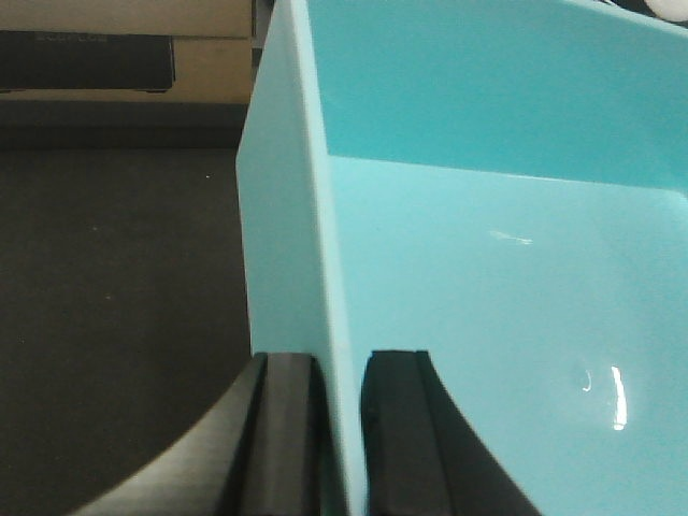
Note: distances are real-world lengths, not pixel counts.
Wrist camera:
Euclidean pixel (245, 149)–pixel (132, 307): 47 cm
range pixel (556, 173) to pixel (516, 76): 7 cm
pixel (94, 188) depth value: 76 cm
range to pixel (516, 76): 23 cm
lens-to-pixel (245, 149) distance: 20 cm
distance camera to pixel (663, 29): 22 cm
pixel (599, 144) depth (from camera): 27 cm
